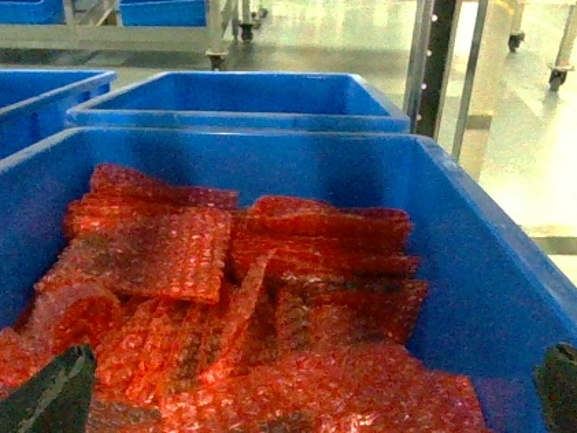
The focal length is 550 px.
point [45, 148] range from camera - 17.8 in
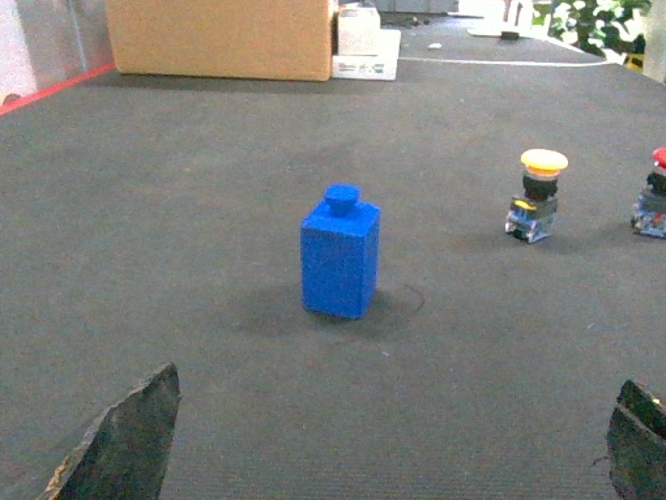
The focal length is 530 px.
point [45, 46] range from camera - 42.4 in
